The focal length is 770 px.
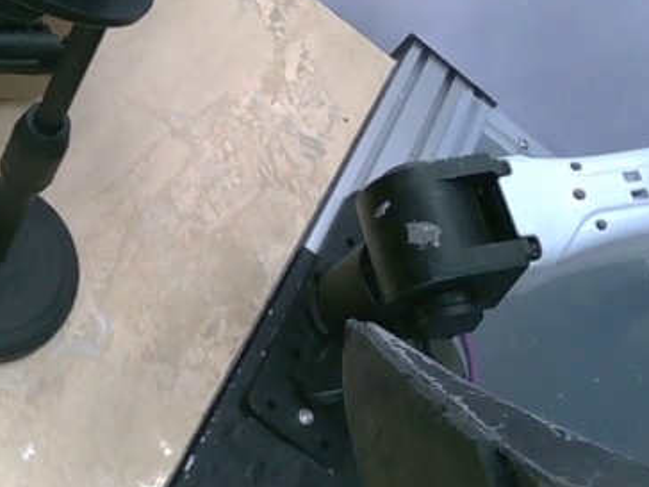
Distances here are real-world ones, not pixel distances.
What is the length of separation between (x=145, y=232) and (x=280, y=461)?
15.9cm

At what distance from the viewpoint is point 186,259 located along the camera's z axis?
0.480m

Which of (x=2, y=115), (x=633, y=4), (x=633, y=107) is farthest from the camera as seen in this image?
(x=633, y=107)

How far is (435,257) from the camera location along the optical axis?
39.6cm

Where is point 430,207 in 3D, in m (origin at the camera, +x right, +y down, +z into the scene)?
(0.051, -0.018, 0.407)

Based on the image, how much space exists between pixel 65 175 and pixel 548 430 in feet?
1.332

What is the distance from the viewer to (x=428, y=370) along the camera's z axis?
12.0 centimetres

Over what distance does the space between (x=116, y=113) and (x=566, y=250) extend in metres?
0.286

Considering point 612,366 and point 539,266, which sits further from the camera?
point 612,366

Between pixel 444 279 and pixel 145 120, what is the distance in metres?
0.236

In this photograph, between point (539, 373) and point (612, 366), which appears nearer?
point (539, 373)

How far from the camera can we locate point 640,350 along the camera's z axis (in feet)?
2.217

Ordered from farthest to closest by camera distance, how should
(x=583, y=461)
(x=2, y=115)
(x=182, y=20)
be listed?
(x=182, y=20) > (x=2, y=115) > (x=583, y=461)

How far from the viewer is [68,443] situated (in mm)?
388

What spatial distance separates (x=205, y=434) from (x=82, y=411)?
0.072 m

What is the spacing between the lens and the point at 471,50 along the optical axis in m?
0.694

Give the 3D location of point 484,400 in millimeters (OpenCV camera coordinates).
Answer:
(20, 21, 110)

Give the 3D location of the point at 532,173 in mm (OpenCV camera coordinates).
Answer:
(102, -36, 417)

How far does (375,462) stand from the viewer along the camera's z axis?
13.0cm

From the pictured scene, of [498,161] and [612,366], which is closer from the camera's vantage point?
[498,161]

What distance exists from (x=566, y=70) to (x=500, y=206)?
31.2 cm

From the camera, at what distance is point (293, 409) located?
1.513 feet

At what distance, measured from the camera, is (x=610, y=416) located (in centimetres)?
61.9
